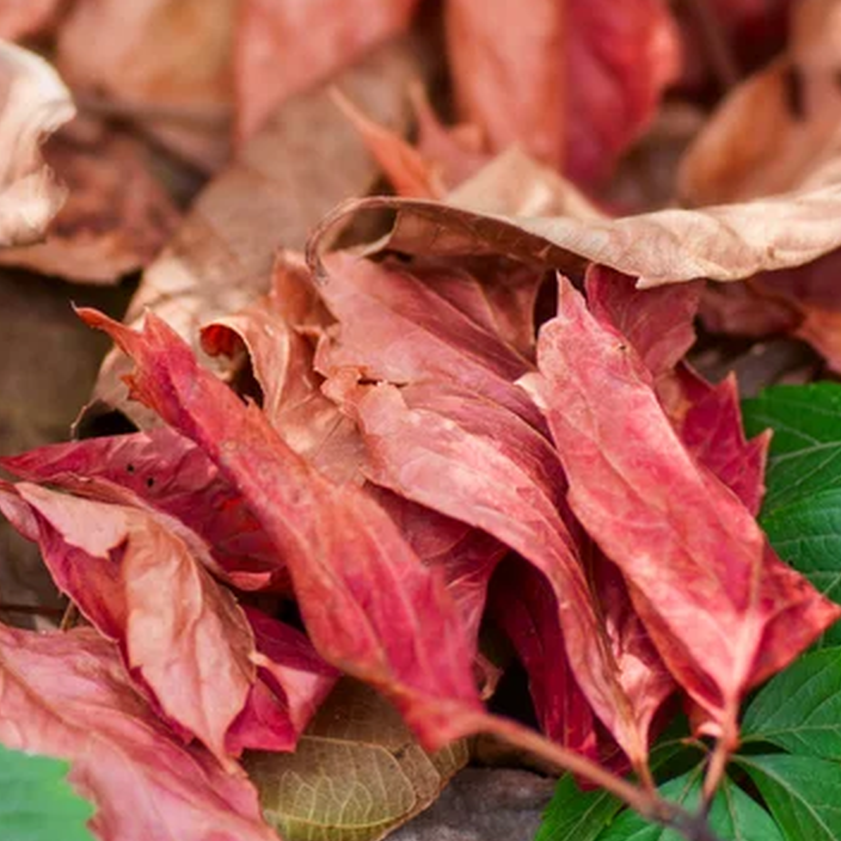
Given the crumpled brown leaf near (161,46) and the brown leaf near (352,772), return the one closer to the camera.
The brown leaf.
